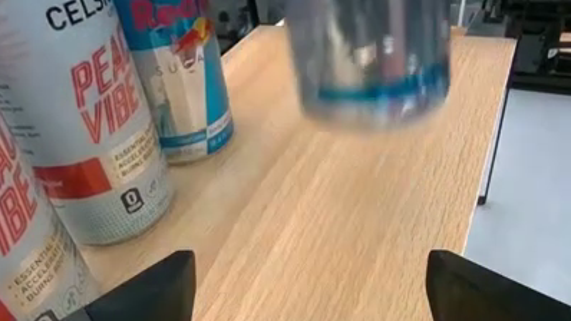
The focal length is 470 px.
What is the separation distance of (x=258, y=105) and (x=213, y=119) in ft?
0.182

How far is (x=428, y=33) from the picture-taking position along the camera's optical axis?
13.9cm

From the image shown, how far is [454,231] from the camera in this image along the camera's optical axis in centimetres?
18.6

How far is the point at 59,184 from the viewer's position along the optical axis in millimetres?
172

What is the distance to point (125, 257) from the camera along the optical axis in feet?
0.629

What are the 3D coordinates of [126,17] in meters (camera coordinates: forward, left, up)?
(0.190, 0.065, 0.058)

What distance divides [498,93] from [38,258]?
0.800 feet

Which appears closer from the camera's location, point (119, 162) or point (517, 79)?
point (119, 162)

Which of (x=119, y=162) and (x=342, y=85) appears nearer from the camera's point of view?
(x=342, y=85)

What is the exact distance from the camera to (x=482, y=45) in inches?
12.52

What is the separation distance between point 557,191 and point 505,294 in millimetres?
383

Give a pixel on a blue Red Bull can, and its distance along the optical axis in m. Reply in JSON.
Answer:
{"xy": [167, 42], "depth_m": 0.200}

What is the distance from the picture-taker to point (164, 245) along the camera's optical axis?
0.195 m

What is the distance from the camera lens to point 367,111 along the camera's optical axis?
0.493ft

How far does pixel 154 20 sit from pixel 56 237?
0.316 feet

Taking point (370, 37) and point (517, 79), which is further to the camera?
point (517, 79)

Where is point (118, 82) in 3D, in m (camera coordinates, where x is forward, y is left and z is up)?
(0.169, 0.061, 0.028)

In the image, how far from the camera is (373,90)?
0.479ft
